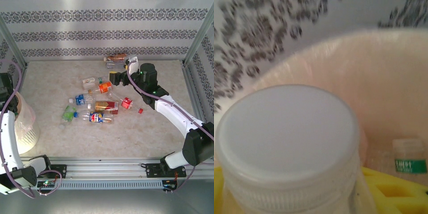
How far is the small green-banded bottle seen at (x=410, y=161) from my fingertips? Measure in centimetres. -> 22.9
